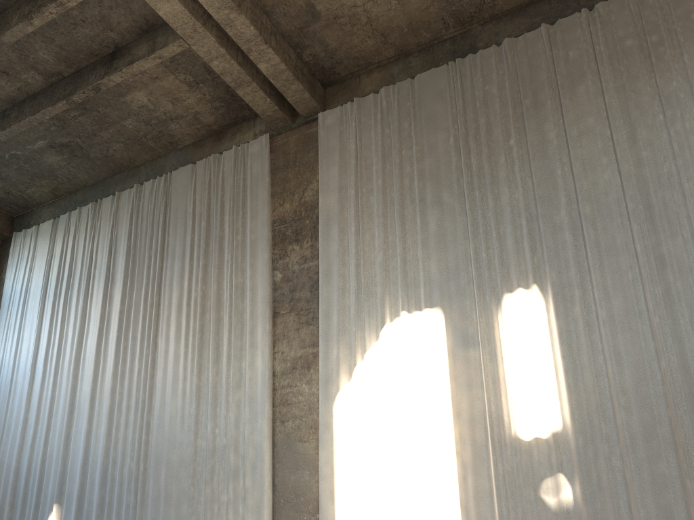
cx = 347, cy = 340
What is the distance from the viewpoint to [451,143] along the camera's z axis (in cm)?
938

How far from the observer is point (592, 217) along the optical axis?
796 centimetres

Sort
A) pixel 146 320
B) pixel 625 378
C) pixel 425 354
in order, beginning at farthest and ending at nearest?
pixel 146 320 → pixel 425 354 → pixel 625 378

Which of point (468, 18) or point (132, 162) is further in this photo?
point (132, 162)

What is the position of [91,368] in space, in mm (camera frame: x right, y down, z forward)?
(-5081, 562, 11859)

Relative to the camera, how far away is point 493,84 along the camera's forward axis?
9.30 meters

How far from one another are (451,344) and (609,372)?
2.11 m

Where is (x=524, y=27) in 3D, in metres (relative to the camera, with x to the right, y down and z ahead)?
(2.84, -5.02, 9.54)

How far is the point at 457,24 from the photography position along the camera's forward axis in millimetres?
9951

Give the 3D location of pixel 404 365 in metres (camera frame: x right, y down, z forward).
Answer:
(0.83, 0.37, 8.62)

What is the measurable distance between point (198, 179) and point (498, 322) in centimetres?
700

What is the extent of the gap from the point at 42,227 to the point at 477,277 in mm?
10925

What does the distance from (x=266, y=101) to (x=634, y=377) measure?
25.4 feet

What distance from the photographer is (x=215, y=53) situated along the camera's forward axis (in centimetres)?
971

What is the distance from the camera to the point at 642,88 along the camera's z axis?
8154 millimetres

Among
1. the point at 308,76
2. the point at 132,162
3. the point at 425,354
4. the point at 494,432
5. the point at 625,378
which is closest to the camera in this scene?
the point at 625,378

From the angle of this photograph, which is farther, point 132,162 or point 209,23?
point 132,162

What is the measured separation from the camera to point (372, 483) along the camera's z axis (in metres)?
8.37

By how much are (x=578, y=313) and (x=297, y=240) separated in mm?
5005

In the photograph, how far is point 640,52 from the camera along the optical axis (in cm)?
833

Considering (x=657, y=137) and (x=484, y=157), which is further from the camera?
(x=484, y=157)

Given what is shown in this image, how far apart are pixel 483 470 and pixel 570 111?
5247 millimetres

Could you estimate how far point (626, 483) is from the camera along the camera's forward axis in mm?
6955
